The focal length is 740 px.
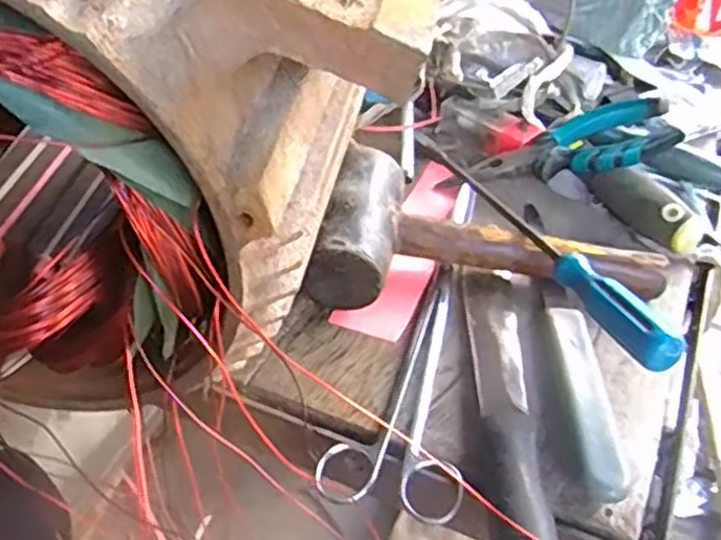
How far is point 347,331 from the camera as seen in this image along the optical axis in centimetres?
43.0

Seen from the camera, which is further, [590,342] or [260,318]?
[590,342]

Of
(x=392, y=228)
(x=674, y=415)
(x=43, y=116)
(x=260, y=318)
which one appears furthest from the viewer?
(x=392, y=228)

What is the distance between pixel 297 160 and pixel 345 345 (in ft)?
0.544

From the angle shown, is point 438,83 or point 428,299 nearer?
point 428,299

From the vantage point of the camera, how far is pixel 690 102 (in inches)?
23.28

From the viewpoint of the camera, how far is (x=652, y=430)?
0.387 meters

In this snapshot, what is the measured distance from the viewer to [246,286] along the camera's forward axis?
279 millimetres

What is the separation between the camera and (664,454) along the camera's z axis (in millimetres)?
385

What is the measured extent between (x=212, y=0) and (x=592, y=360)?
11.09 inches

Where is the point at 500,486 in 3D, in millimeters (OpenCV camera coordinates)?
(62, 96, 330)

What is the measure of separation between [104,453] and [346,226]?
0.637m

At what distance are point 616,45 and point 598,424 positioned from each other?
332 mm

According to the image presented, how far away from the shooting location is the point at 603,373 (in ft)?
1.355

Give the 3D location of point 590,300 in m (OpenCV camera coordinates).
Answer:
(0.117, 0.016, 0.377)

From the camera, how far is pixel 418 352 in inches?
16.18

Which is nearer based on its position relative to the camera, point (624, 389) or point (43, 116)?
point (43, 116)

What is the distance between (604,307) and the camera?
36.8cm

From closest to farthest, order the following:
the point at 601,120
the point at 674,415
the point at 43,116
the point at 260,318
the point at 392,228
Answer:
the point at 43,116 → the point at 260,318 → the point at 674,415 → the point at 392,228 → the point at 601,120

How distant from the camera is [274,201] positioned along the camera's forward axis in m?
0.259

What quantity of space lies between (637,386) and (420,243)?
0.145 meters

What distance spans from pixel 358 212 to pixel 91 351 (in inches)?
6.45

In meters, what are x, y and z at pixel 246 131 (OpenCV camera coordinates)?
(-0.041, -0.050, 0.269)
